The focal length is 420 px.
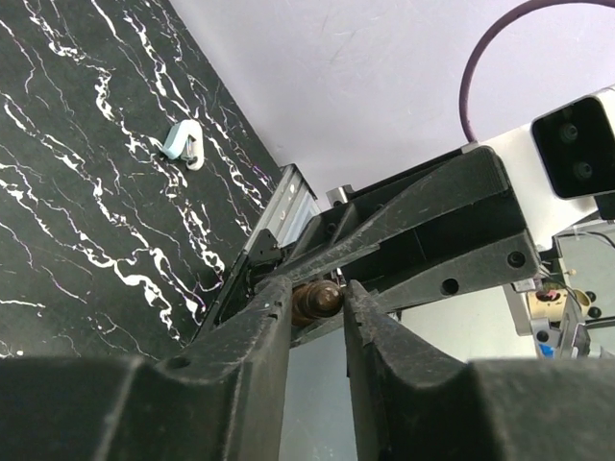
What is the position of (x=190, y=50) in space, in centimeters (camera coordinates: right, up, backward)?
(-18.1, 28.1, -65.5)

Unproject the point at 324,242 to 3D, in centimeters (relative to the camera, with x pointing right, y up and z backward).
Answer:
(0.9, -0.6, -22.0)

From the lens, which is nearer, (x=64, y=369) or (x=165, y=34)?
(x=64, y=369)

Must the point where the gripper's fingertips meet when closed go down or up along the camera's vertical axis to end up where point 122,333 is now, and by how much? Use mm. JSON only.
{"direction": "down", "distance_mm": 89}

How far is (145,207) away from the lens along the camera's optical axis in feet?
1.657

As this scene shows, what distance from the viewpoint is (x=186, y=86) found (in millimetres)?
626

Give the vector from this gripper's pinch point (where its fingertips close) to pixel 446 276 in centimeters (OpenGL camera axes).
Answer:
(6.1, -0.2, -3.9)

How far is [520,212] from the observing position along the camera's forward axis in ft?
0.631

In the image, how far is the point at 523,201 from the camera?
198 millimetres

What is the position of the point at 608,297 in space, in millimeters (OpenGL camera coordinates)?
(2110, -467, -2798)

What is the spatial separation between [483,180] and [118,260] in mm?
397

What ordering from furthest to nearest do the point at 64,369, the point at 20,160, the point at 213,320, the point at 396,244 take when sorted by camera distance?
the point at 213,320
the point at 20,160
the point at 396,244
the point at 64,369

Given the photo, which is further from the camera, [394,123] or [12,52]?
[394,123]

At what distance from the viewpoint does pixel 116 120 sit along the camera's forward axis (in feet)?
1.652

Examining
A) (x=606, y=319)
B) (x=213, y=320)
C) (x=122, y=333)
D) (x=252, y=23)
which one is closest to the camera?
(x=122, y=333)

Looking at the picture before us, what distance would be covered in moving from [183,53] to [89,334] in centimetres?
43.7

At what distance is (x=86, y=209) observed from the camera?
44.2cm

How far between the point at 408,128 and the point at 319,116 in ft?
0.514

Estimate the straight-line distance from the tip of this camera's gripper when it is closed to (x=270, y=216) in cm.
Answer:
58.1

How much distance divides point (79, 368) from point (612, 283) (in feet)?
11.706

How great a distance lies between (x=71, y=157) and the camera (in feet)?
1.449

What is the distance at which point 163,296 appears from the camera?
0.496m

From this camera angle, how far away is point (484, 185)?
18.6 centimetres

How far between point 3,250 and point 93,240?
0.084 metres

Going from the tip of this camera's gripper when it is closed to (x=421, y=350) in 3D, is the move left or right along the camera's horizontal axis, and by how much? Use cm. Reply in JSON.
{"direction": "right", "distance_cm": 1.9}

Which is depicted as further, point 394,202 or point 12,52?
point 12,52

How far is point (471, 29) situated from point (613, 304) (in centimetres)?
297.9
